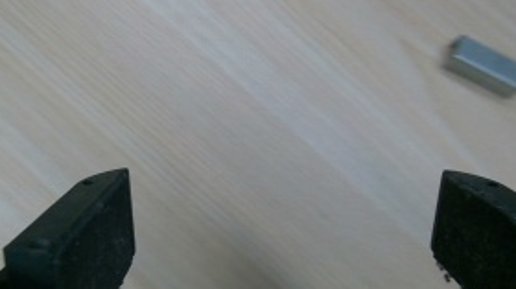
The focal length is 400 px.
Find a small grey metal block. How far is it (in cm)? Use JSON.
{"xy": [487, 67], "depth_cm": 17.4}
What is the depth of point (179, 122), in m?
0.160
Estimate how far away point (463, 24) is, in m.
0.189
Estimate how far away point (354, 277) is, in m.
0.155
